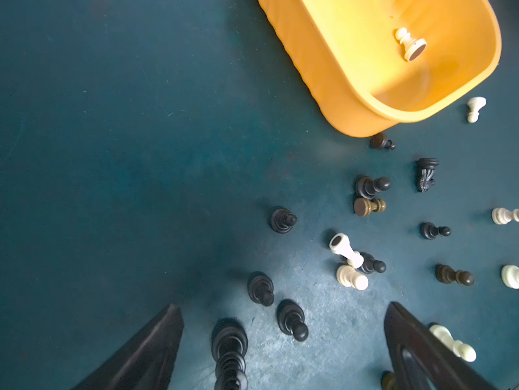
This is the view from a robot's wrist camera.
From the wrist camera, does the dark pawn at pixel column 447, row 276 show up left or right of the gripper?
Right.
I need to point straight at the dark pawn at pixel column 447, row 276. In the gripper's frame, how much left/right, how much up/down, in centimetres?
15.0 cm to the right, then 6.5 cm down.
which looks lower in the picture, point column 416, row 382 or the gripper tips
Point column 416, row 382.
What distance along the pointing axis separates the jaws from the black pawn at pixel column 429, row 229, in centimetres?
~11.0 cm.
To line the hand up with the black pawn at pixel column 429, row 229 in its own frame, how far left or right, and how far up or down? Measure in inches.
5.4 in to the right, then 1.3 in down.
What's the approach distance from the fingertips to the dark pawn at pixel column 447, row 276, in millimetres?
~86 mm.
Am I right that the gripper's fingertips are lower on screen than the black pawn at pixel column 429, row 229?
Yes.
